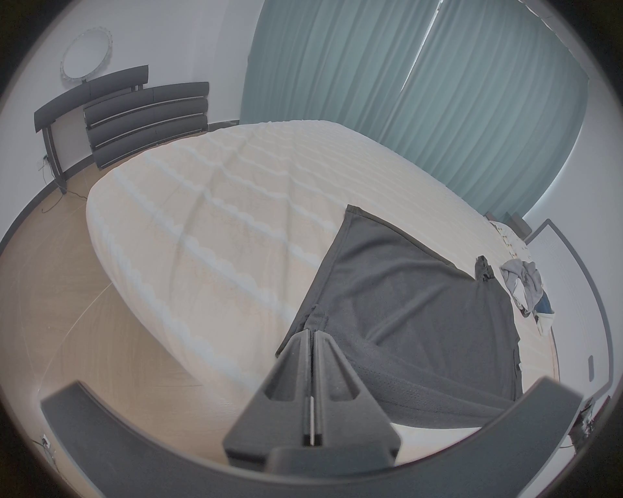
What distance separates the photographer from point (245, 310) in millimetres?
148

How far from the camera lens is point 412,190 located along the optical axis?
0.553 meters

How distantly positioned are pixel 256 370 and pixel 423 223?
1.571 ft

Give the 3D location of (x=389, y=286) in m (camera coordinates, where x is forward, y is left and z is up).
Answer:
(0.219, -0.111, -0.052)

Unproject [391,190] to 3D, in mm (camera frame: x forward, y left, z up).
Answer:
(464, -245, 178)

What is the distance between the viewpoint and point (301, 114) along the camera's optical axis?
1460 mm

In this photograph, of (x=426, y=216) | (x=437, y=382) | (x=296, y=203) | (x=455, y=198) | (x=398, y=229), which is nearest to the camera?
(x=437, y=382)

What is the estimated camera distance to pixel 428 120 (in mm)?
989

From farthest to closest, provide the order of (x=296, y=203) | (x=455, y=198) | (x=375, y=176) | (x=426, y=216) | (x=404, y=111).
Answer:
1. (x=404, y=111)
2. (x=455, y=198)
3. (x=375, y=176)
4. (x=426, y=216)
5. (x=296, y=203)

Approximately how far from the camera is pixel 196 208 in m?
0.208

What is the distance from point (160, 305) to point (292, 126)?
0.781m

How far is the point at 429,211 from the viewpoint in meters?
0.474

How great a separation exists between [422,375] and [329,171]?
448 millimetres

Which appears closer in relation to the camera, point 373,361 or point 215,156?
point 373,361

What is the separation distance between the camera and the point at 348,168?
0.466 metres

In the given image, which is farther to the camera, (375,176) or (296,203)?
(375,176)

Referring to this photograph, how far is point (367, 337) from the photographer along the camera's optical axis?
0.165 meters

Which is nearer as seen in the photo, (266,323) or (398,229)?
(266,323)

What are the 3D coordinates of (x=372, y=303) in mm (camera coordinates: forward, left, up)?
(194, -76, -67)

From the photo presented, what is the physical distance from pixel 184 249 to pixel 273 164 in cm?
27.9

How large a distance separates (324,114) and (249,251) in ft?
5.817

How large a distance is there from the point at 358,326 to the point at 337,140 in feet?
2.495

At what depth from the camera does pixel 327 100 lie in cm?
126.4
